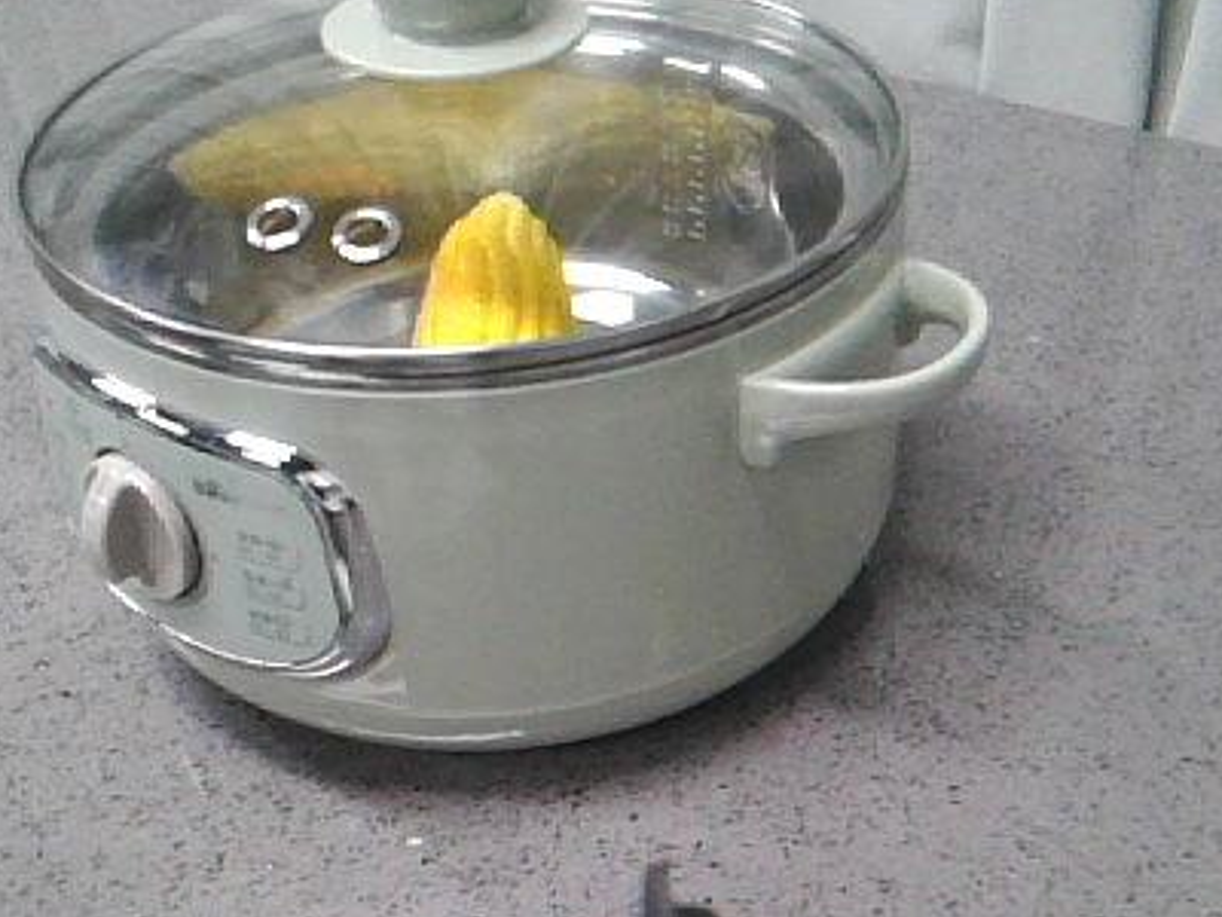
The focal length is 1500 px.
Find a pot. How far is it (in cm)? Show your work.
Location: (557, 567)
Edge pixels: (78, 546), (906, 132)
Apparent span = sqrt((906 - 78)**2 + (546 - 132)**2) = 926 px
Actual span ~ 23.6 cm
Distance from the camera = focal length * actual span / apparent span = 1500 * 23.6 / 926 = 38.2 cm
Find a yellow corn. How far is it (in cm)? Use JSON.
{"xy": [496, 273], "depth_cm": 43.4}
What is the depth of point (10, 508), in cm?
52.3
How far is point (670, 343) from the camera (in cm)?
33.3
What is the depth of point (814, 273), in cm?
35.0
